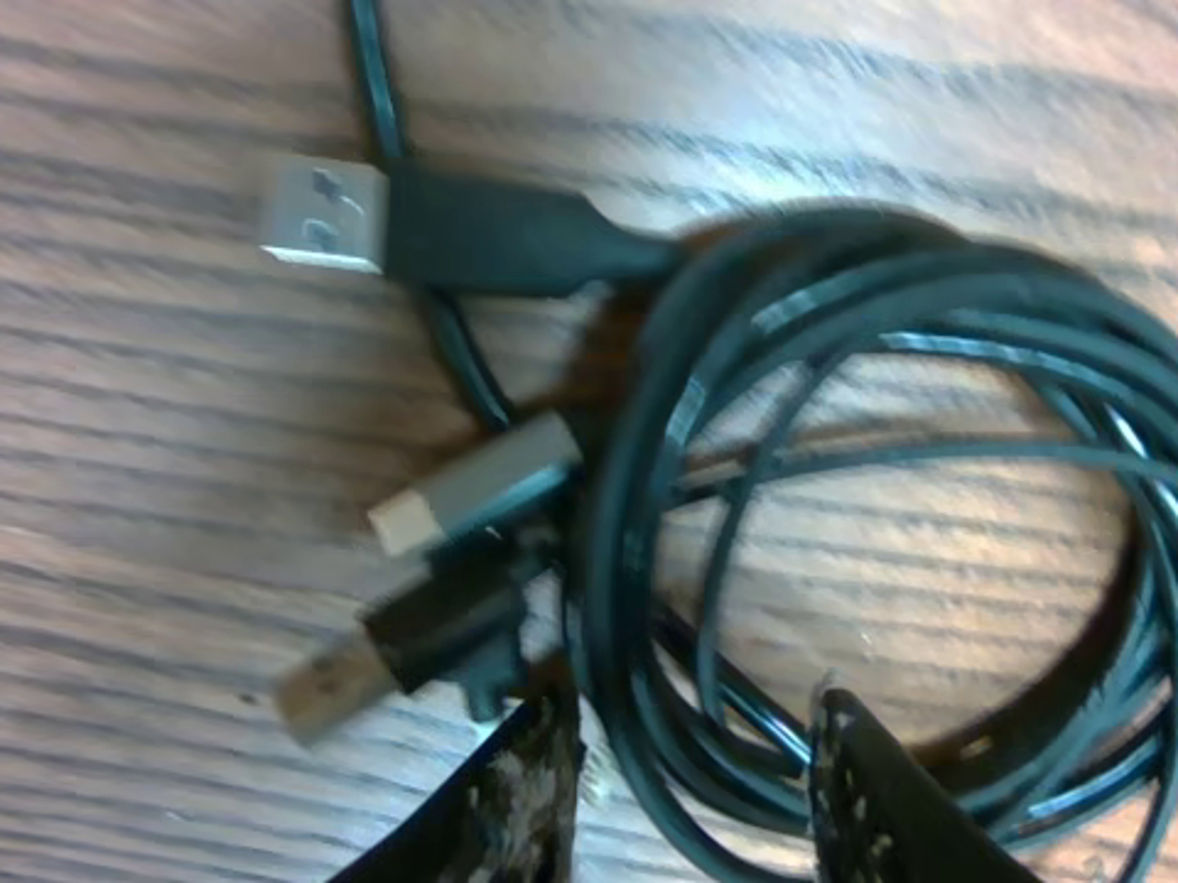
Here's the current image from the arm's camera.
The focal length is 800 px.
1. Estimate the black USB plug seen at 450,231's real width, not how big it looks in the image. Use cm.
1.5
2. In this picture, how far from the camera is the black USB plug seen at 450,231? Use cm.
10.3
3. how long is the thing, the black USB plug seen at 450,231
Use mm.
53
